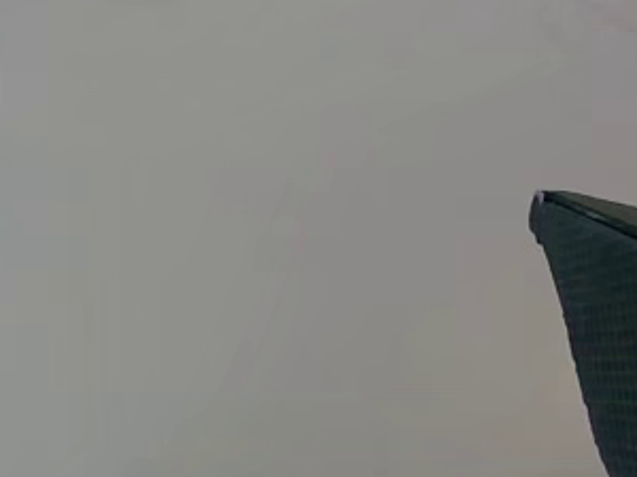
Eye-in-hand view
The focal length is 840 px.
Query: What distance separates pixel (393,1) from the camera?
Result: 12.8 inches
Query: What distance separates pixel (204,28) from the camera?
Result: 12.1 inches
Query: What distance separates pixel (209,128) from the camera?
Result: 11.2 inches
Query: What distance separates pixel (565,62) from the camera?
Result: 12.6 inches
Query: What distance separates pixel (109,3) from the camera?
Result: 12.2 inches
Query: What distance separates pixel (606,437) from the camera?
Result: 3.7 inches
Query: Checking: how far is pixel (540,227) from my camera right now?
Result: 4.3 inches
Query: How long would a straight line from pixel (565,62) to pixel (393,1) be?
Result: 2.6 inches
